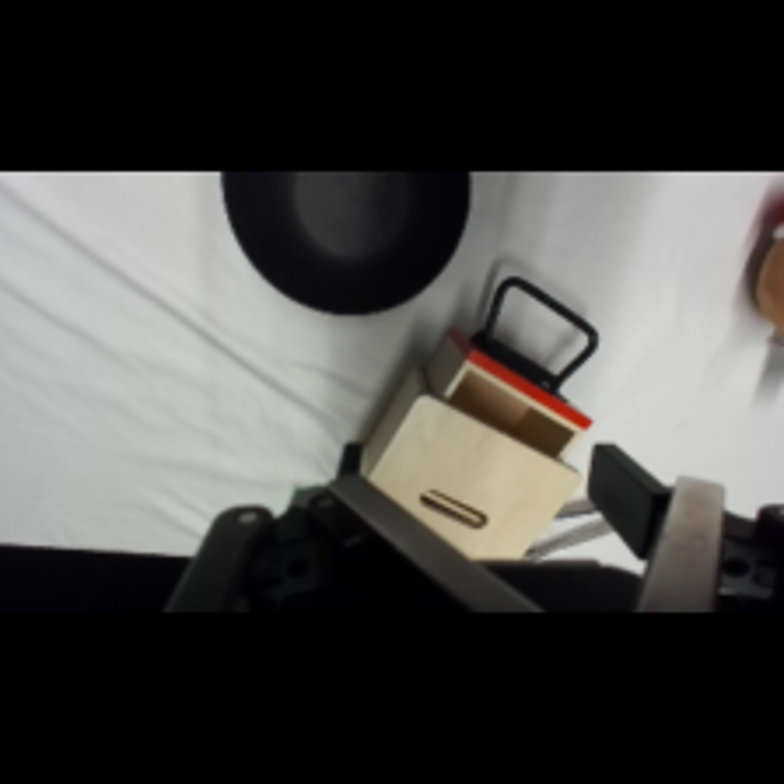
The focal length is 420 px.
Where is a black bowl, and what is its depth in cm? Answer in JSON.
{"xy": [348, 243], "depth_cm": 37.7}
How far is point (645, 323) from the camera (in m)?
0.411
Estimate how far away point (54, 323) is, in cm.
40.0
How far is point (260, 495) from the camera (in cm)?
47.8
